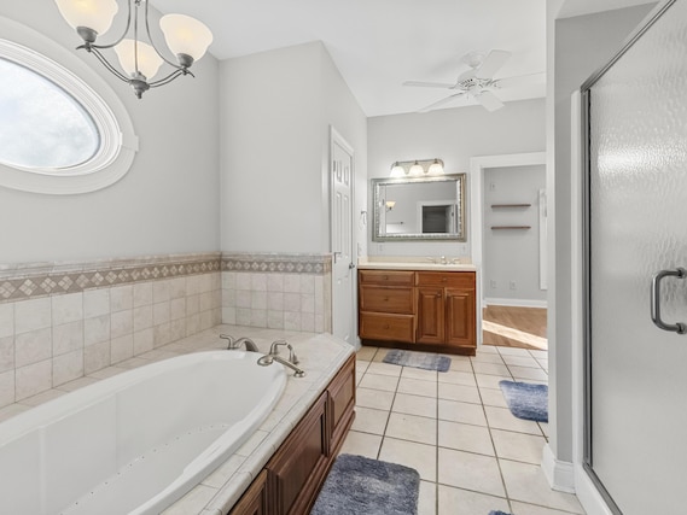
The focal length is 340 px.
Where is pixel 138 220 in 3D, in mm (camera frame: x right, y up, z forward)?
(-1242, 225, 1997)

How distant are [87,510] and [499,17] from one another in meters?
3.46

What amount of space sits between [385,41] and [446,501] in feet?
9.64

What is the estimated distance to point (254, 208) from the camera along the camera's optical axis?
273 cm

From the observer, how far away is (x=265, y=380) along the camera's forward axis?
1662 millimetres

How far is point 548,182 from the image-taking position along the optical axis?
1748 millimetres

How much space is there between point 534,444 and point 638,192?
1510 millimetres

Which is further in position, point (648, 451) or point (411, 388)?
point (411, 388)

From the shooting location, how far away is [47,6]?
152 cm

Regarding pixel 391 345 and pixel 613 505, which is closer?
pixel 613 505

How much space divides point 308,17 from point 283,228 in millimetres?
1464

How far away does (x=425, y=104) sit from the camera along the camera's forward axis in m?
3.88

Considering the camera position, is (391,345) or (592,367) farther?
(391,345)

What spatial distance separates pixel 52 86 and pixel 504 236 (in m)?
5.90

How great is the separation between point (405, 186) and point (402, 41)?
1.76 m

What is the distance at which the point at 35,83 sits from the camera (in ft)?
5.06

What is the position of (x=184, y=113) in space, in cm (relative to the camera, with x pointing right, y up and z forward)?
(-114, 102, 237)

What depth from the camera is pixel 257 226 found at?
8.95ft

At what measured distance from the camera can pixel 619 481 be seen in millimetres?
1292

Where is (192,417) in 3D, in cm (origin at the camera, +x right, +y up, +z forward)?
(-76, -81, 167)

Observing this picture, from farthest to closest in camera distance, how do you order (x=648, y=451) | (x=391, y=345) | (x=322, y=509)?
(x=391, y=345) → (x=322, y=509) → (x=648, y=451)

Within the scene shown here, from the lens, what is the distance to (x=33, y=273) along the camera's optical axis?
1453mm

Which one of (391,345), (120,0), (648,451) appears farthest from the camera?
(391,345)
